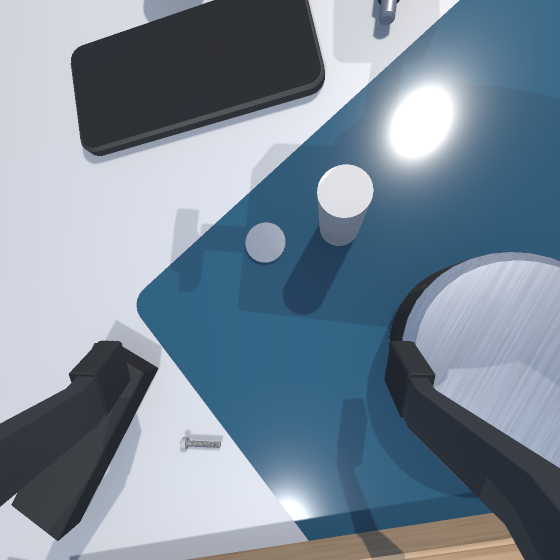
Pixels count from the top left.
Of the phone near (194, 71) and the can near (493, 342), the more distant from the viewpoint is the phone.
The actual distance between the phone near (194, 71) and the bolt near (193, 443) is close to 0.207 m.
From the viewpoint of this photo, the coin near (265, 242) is 0.169 m away.
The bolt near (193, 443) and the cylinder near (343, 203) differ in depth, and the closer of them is the cylinder.
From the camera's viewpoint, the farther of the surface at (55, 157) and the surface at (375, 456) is the surface at (55, 157).
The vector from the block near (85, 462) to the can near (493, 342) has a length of 0.197 m.
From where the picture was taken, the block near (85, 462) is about 0.158 m away.
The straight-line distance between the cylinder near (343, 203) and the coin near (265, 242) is 0.063 m.
